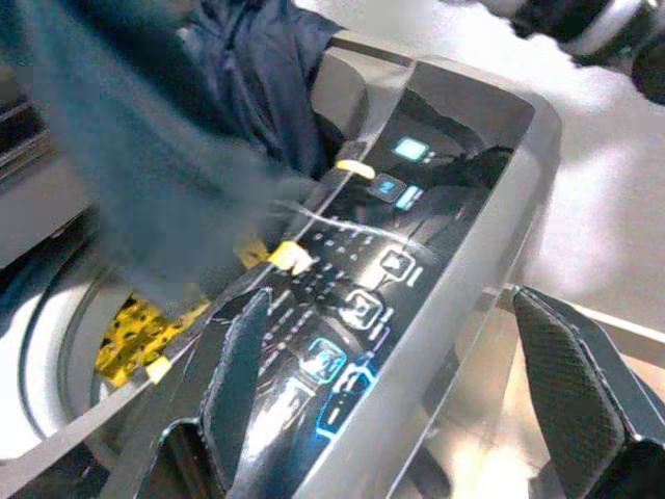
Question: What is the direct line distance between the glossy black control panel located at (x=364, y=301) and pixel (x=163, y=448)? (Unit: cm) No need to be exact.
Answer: 16 cm

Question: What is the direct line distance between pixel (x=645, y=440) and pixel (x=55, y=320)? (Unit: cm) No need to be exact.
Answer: 47 cm

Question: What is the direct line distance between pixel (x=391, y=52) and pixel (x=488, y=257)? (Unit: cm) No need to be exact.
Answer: 22 cm

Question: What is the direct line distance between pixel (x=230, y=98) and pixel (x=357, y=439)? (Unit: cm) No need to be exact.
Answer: 37 cm

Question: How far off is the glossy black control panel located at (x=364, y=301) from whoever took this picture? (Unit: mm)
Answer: 214 mm

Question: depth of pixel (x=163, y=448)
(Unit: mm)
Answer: 64 mm

